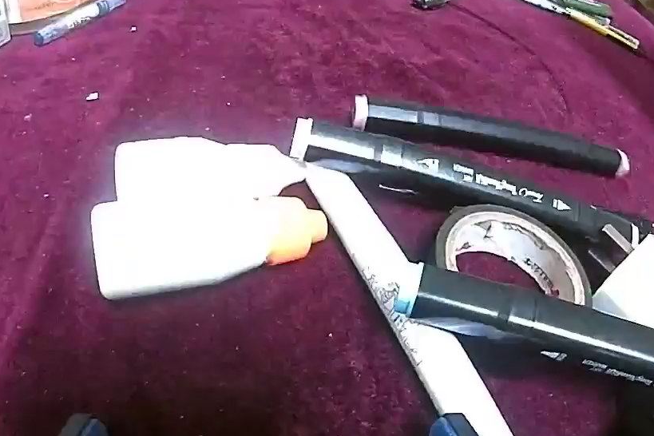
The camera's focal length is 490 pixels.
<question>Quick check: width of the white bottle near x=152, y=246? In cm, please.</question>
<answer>About 2.4 cm.</answer>
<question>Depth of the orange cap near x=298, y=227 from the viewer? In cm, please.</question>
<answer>Somewhere near 14.6 cm.</answer>
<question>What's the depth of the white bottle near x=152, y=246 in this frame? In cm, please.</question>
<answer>12.8 cm or so.</answer>
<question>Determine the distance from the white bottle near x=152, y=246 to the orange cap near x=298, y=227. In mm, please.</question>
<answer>Close to 44 mm.</answer>
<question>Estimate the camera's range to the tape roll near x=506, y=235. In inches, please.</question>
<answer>About 6.2 in from the camera.</answer>
